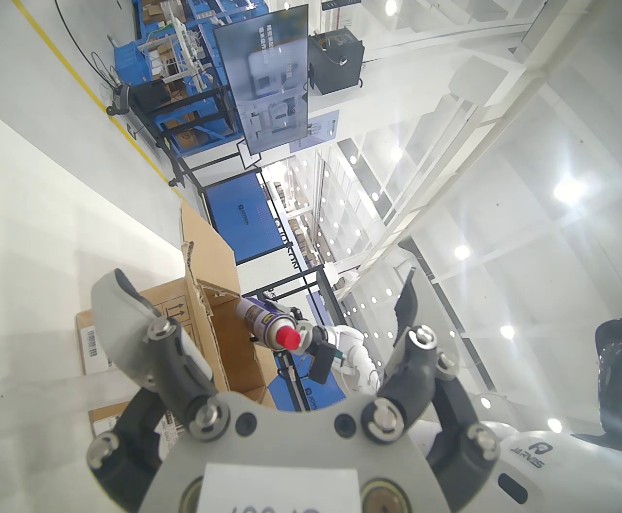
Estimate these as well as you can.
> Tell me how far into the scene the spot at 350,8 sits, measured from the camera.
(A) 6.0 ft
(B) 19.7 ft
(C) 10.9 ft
C
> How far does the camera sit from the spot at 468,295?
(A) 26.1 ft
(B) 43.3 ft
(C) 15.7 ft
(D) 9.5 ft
C
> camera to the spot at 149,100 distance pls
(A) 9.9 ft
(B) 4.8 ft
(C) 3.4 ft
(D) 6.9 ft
D
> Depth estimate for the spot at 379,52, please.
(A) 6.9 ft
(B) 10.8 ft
B
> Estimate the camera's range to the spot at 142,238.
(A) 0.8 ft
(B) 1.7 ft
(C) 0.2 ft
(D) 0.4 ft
B
